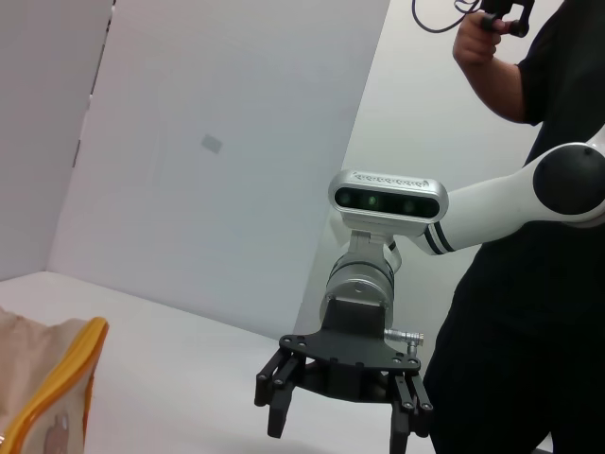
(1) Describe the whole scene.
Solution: A white robot arm with a black gripper and a silver camera unit reaches over a white surface, with pale panels behind it. A person in dark clothes stands on the right, holding a black device with a cable. At the lower left is part of a beige fabric item with a yellow-orange edge.
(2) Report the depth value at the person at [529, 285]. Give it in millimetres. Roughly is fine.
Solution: 767 millimeters.
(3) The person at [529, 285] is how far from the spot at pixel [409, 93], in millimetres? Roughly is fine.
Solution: 897 millimeters.
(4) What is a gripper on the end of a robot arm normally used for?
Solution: Grasping and holding objects.
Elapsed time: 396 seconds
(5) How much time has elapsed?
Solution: The elapsed time is 396 seconds.
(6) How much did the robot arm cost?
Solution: Can't tell from the photo.
